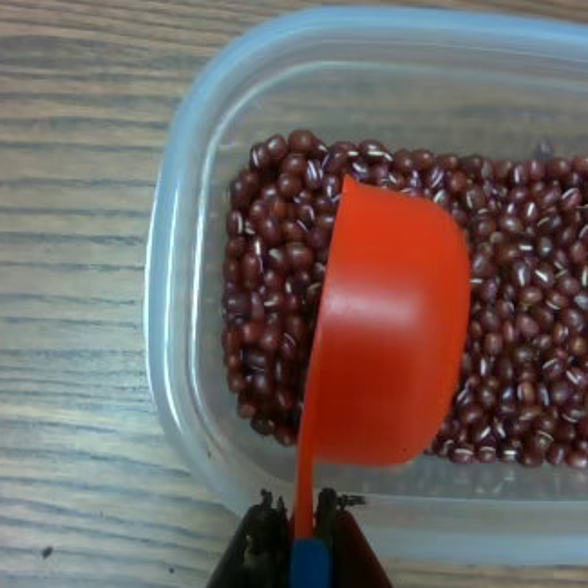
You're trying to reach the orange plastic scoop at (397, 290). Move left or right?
right
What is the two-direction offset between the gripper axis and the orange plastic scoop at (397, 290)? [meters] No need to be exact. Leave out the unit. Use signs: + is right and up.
0.02, 0.03
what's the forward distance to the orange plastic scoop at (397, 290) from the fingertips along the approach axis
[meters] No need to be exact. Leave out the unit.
0.04
